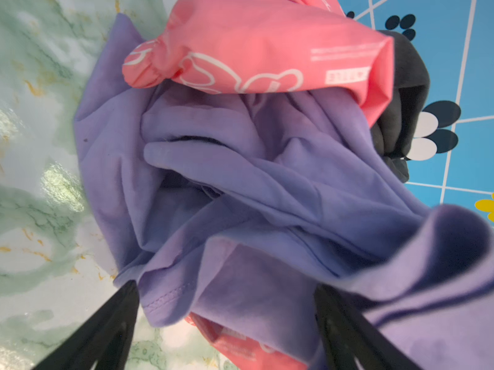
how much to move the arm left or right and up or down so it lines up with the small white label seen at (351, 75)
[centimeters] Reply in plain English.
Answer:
To aim the arm at the small white label seen at (351, 75), jog it 6 cm right and 8 cm up.
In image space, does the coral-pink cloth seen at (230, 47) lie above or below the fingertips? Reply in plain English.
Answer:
The coral-pink cloth seen at (230, 47) appears above the fingertips in the photo.
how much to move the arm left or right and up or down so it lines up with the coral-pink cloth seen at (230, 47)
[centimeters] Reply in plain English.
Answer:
To aim the arm at the coral-pink cloth seen at (230, 47), jog it 0 cm right and 9 cm up.
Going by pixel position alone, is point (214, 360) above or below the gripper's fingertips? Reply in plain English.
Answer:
Point (214, 360) appears below the gripper's fingertips in the camera image.
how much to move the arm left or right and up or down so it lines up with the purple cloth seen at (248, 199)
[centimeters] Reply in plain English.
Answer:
To aim the arm at the purple cloth seen at (248, 199), jog it 1 cm right and 3 cm up.
